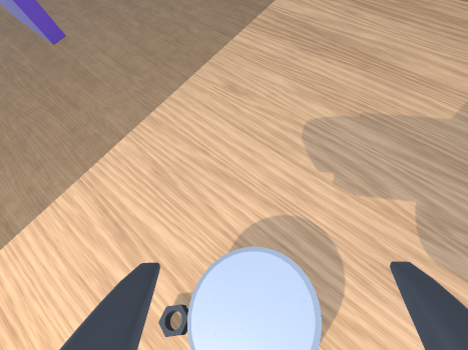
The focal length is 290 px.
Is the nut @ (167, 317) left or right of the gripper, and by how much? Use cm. Left 7 cm.
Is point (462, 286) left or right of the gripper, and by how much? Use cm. Right 13 cm.
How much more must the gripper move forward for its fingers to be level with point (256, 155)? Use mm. 157 mm.
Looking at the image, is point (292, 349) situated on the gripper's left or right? Right.
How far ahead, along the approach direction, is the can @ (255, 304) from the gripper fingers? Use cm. 3 cm.
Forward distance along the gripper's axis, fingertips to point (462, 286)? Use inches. 2 in.
